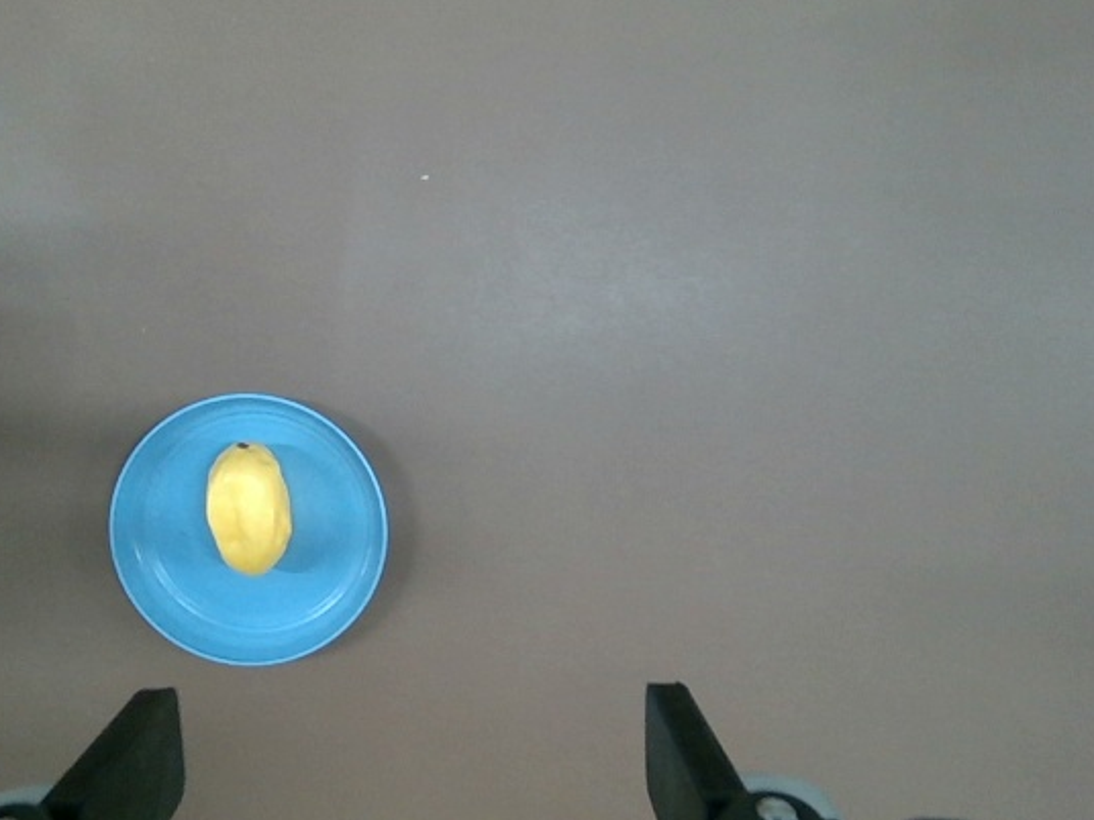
Turning the camera which way, right or left, would succeed in moving the plate at pixel x=145, y=533 toward the centre of the frame?
left
If this photo were flipped vertically, which side would the potato be on, right or left?
left
